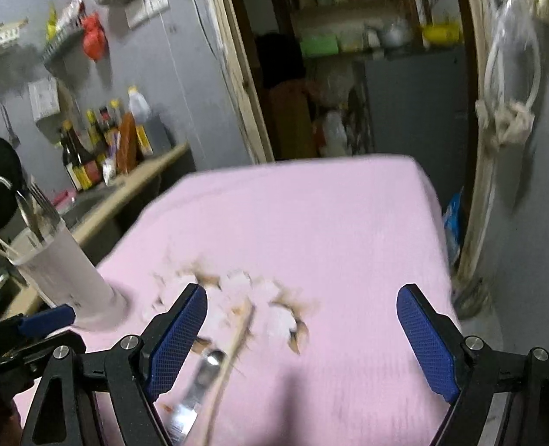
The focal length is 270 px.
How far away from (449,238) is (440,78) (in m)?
0.655

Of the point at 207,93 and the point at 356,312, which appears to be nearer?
the point at 356,312

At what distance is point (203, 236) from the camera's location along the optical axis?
349mm

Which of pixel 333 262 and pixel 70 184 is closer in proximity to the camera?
pixel 333 262

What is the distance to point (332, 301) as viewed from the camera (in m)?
0.224

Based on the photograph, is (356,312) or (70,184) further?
(70,184)

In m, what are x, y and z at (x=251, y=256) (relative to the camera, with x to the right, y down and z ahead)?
(-0.026, 0.037, 0.298)

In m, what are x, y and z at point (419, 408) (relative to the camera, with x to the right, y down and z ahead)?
(0.090, 0.122, 0.124)

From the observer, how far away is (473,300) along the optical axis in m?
0.815

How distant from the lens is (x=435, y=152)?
3.186ft

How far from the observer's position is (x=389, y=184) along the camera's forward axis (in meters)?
0.342

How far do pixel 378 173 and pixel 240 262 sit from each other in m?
0.237

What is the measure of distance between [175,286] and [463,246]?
1031 mm

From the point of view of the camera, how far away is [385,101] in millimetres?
897

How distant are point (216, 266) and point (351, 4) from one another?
1.962 meters

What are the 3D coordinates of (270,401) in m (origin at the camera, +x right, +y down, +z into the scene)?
(-0.006, 0.127, 0.159)

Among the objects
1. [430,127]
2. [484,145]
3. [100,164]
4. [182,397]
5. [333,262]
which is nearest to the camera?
[182,397]

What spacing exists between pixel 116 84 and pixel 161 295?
2.835 ft

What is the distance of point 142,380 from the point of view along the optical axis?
0.196 ft

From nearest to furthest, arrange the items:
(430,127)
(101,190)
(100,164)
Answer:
(101,190) → (100,164) → (430,127)

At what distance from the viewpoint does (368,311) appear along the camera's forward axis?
203mm

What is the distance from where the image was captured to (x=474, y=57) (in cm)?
48.0

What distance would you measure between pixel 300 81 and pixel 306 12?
0.572 meters
